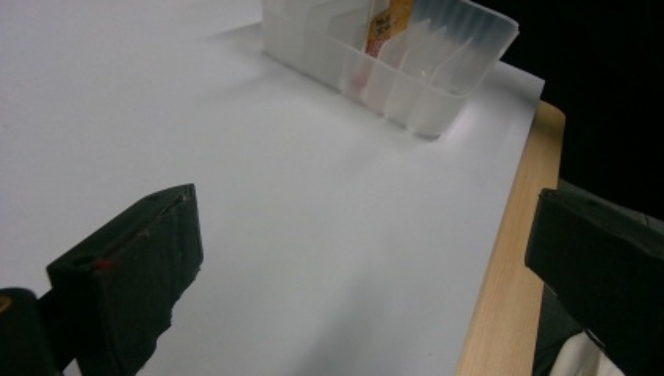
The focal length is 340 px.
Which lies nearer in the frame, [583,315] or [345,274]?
[583,315]

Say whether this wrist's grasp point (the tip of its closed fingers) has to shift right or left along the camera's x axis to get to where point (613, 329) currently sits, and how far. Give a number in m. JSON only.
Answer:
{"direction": "right", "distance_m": 0.038}

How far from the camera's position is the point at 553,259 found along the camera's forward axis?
6.6 cm

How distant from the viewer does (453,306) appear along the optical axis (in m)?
0.198

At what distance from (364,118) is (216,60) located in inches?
6.07

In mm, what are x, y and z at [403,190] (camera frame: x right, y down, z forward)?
(55, 2, 259)

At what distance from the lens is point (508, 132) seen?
36.5 centimetres

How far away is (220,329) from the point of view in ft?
0.521

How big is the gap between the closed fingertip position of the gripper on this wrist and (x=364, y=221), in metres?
0.117

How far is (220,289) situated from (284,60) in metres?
0.252

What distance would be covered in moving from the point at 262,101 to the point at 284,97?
2.1 centimetres

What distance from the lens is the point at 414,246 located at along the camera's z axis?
0.223 metres

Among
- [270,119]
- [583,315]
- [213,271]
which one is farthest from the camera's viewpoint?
[270,119]

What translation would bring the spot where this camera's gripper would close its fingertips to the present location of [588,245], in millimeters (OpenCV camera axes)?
(36, 4, -52)

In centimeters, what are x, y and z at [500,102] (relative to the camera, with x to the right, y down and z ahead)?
(20.8, -10.4, 41.2)

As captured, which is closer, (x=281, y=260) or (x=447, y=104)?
(x=281, y=260)

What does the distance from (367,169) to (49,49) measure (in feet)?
0.926

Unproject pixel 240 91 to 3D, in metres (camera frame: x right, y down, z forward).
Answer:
(-0.080, -0.085, 0.301)

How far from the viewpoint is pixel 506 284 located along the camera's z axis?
0.240 metres

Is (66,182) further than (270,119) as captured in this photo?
No

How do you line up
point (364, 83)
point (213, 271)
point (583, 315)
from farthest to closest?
point (364, 83) → point (213, 271) → point (583, 315)

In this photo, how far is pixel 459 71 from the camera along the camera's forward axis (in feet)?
1.244

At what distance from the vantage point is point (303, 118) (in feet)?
0.965

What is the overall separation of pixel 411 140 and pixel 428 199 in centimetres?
7.3

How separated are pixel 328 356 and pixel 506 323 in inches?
5.03

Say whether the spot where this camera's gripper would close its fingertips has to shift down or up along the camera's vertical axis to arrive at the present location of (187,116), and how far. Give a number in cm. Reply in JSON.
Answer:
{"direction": "up", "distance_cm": 6.1}

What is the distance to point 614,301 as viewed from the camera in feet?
0.186
